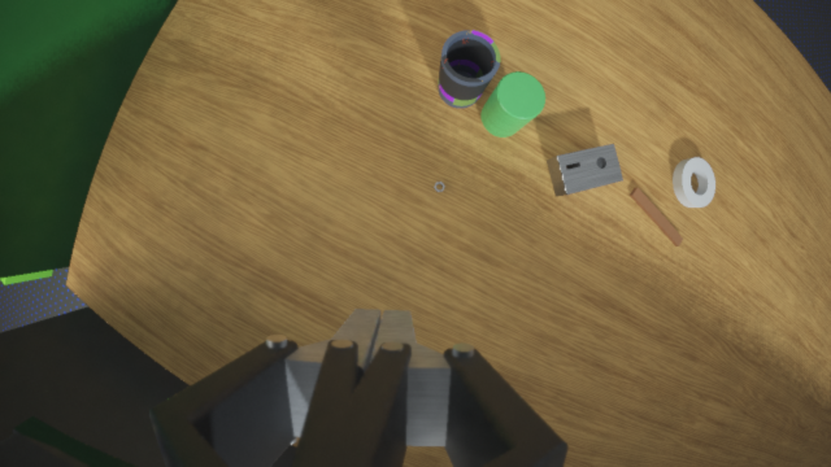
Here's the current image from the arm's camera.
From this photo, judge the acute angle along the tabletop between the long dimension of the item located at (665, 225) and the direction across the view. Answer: 39°
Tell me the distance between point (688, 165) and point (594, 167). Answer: 5.7 inches
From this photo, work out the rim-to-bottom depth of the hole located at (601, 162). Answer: 0.3 inches
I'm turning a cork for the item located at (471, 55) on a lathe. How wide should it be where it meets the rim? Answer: 1.7 inches
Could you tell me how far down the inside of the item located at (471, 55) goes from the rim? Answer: 3.2 inches
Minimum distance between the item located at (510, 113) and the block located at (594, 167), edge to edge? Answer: 1.7 inches
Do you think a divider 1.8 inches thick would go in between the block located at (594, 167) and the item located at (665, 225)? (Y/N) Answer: N
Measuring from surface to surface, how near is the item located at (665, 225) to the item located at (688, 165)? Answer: 1.4 inches
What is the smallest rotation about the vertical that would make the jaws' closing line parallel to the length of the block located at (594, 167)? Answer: 16°
